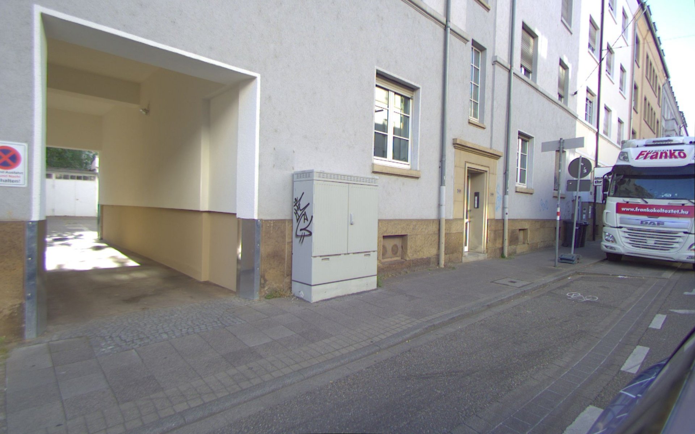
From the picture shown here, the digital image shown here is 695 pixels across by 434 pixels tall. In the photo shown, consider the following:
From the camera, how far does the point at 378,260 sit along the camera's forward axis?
690 centimetres

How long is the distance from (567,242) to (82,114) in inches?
732

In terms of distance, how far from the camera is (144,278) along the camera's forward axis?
6.22 metres

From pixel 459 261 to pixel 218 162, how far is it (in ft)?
20.2

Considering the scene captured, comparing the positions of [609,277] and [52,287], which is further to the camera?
[609,277]

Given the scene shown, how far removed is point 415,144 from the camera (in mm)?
7802

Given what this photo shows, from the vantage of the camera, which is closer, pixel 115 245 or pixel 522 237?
pixel 115 245

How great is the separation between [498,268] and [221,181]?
6.35m

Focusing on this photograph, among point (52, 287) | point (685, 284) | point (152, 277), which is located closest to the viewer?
point (52, 287)

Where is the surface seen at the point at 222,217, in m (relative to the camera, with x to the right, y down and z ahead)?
(-2.03, 0.08, 6.05)

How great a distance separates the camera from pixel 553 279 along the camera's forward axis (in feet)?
24.7

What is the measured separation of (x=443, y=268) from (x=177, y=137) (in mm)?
6078

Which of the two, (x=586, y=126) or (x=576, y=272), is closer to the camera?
(x=576, y=272)

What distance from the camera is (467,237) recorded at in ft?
33.8

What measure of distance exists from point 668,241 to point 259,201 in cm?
1122

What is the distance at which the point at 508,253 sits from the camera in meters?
10.7

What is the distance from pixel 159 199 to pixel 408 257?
5518 millimetres

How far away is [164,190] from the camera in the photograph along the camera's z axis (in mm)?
7627

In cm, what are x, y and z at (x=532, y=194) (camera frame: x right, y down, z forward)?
(646, -60, 1224)

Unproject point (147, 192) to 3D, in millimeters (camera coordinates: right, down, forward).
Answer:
(-4625, -455, 8501)

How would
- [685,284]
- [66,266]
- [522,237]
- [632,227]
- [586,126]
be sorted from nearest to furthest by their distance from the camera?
1. [66,266]
2. [685,284]
3. [632,227]
4. [522,237]
5. [586,126]

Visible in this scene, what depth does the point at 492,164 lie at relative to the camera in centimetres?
1008

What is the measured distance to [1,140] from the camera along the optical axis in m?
3.31
